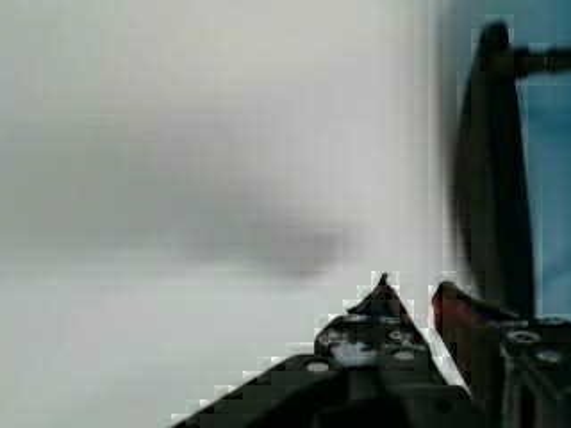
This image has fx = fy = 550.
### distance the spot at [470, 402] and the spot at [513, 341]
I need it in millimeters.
That's roughly 39 millimeters.

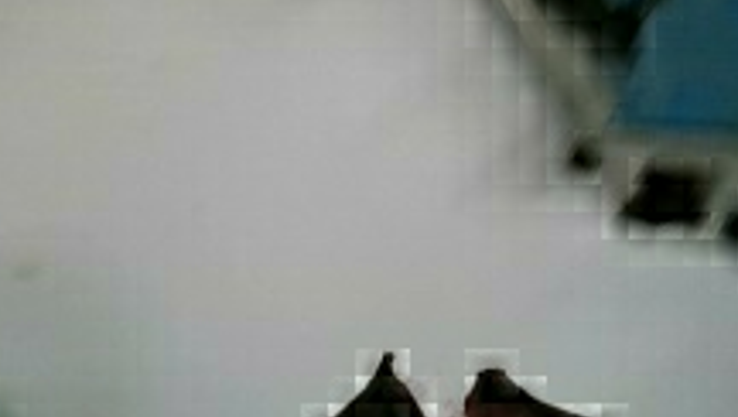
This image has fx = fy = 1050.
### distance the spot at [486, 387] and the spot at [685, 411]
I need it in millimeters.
That's roughly 371 millimeters.

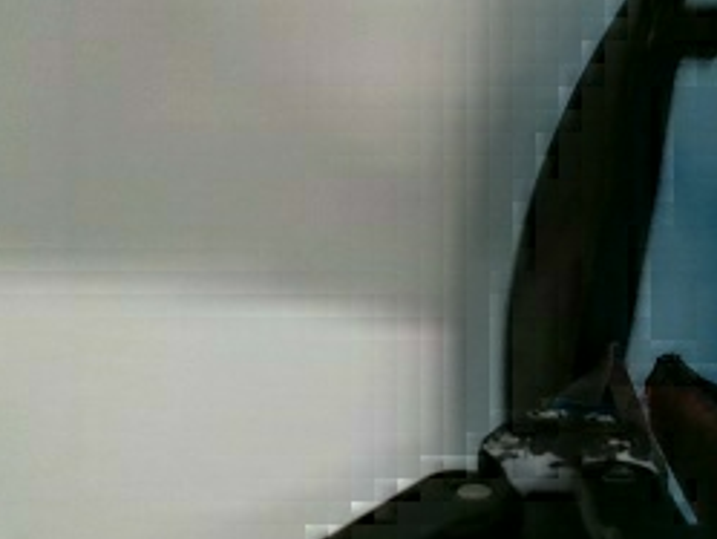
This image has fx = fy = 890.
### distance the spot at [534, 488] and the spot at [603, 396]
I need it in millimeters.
That's roughly 38 millimeters.

